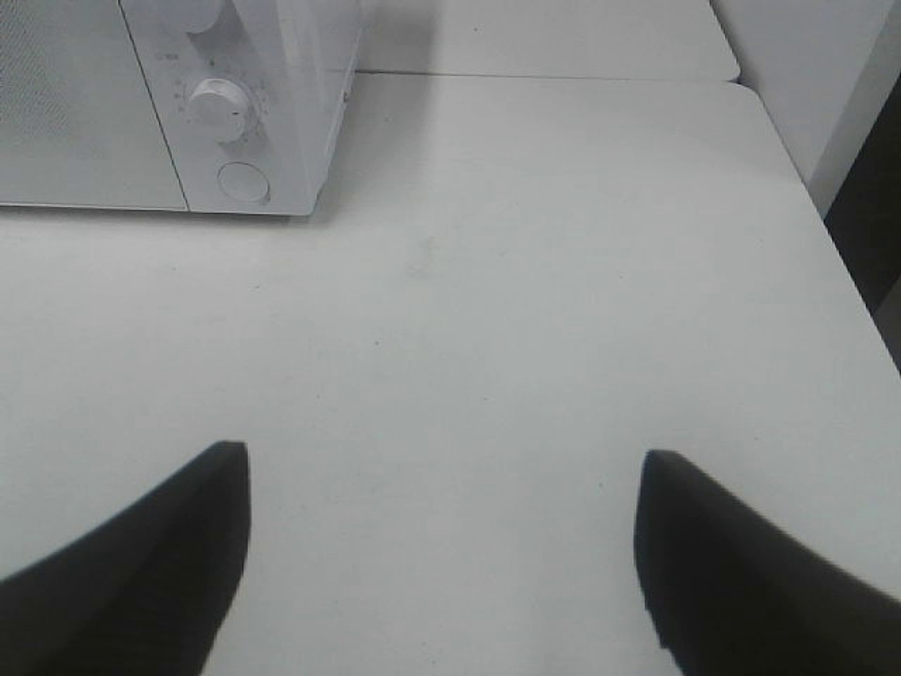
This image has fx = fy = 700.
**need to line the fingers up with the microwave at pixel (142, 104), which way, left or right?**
Left.

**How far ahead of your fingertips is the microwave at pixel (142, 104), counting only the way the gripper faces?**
0.384 m.

